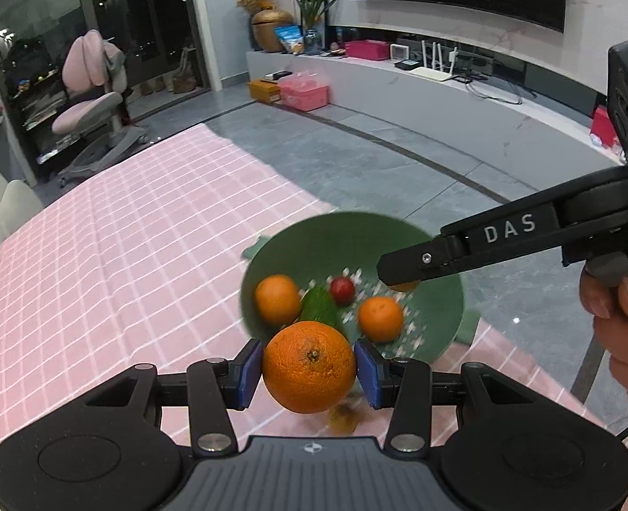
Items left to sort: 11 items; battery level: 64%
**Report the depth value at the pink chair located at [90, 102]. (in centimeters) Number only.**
148.2

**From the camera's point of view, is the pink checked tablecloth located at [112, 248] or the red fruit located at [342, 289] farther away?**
pink checked tablecloth

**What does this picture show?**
A gripper holds an orange near a green bowl of produce on a pink checked tablecloth, with a hand and a second black arm marked DAS at the right and a room with an office chair behind.

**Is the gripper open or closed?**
It is closed around an orange.

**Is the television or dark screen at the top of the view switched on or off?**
It looks off

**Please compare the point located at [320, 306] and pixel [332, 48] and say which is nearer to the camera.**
point located at [320, 306]

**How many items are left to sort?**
11 items

